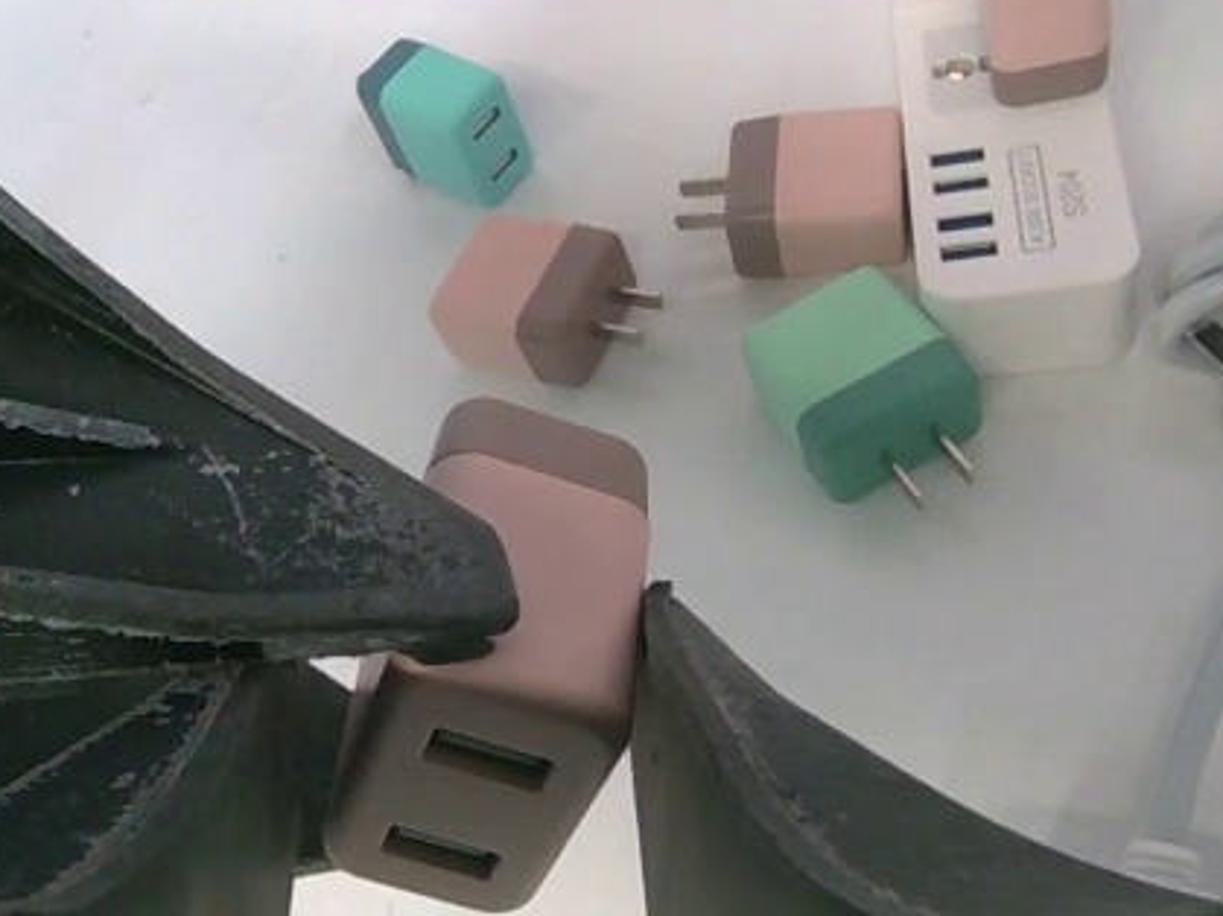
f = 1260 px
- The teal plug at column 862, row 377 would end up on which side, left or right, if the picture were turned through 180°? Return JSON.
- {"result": "left"}
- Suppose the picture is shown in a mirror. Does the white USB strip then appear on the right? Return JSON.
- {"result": "no"}
